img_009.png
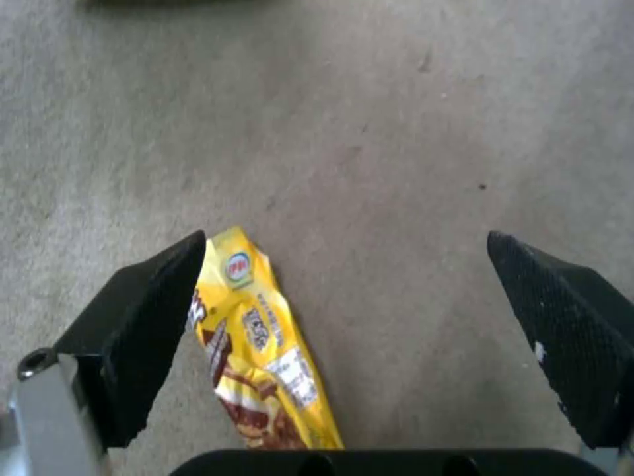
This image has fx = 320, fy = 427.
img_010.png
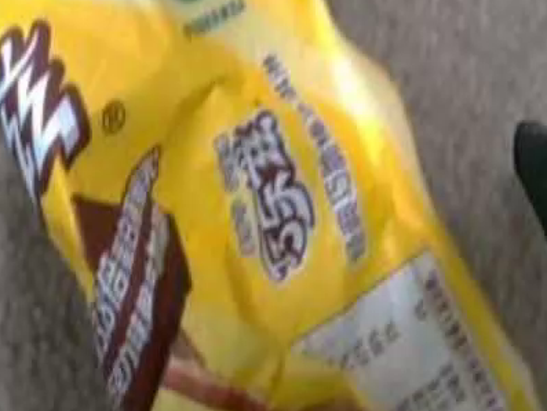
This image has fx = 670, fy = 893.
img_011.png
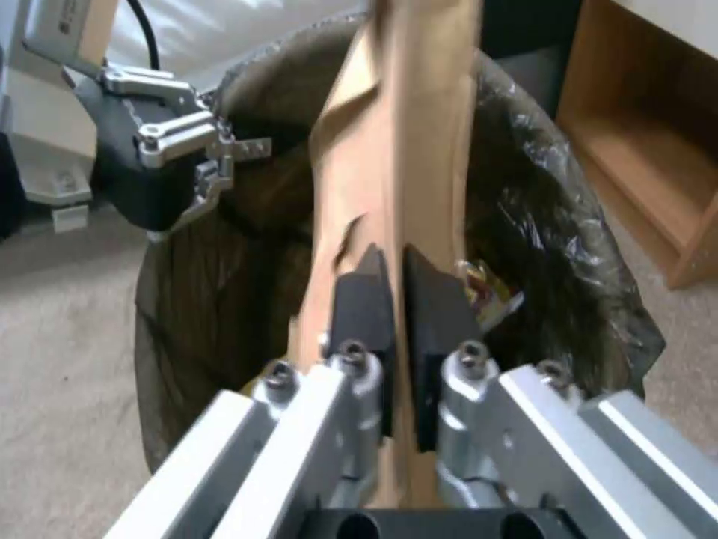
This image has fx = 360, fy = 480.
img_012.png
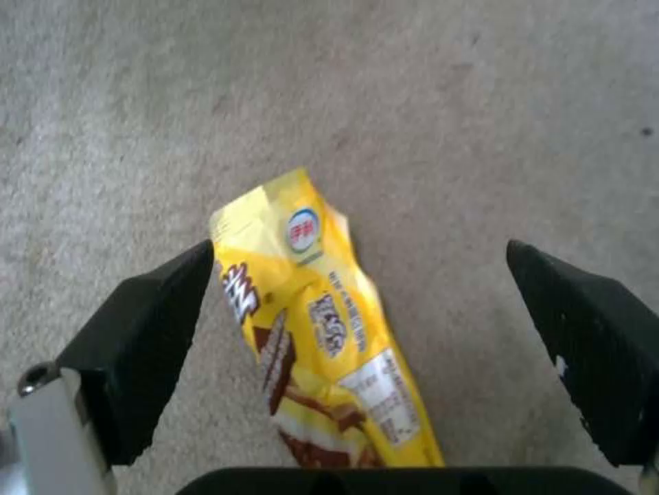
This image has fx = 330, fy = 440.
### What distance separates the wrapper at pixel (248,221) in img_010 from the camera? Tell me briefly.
Roughly 12.4 cm from the viewpoint.

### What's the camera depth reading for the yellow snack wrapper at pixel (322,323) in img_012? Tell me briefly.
16.7 cm or so.

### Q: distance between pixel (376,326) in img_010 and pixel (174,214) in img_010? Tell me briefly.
Straight line: 4.2 cm.

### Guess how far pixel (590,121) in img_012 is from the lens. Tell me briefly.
Pixel (590,121) in img_012 sits about 20.5 cm away.

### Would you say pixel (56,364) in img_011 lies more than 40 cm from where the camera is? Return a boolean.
True

